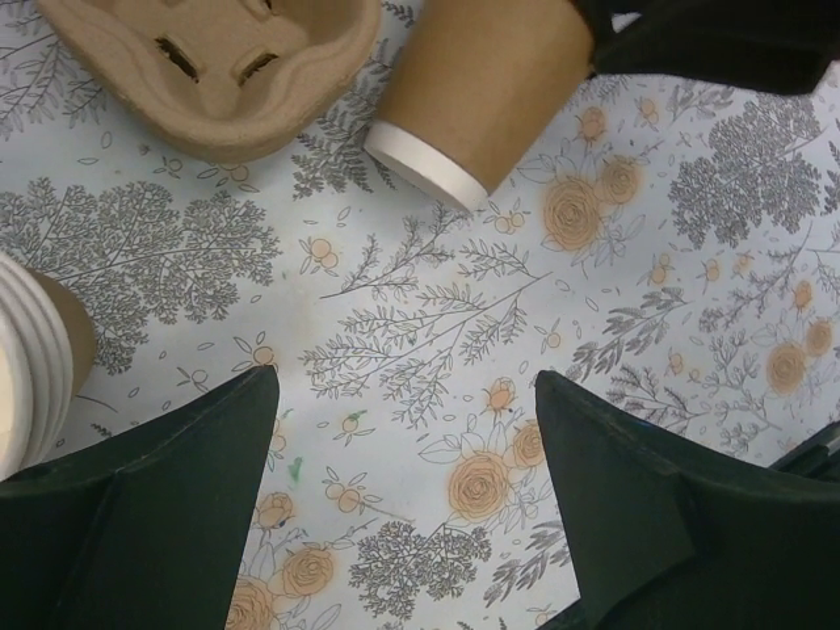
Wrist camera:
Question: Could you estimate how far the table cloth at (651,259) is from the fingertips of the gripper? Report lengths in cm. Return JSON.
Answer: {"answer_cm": 24.9}

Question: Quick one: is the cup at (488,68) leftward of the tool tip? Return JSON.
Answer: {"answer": false}

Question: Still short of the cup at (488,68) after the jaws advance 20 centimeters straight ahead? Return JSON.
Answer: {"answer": false}

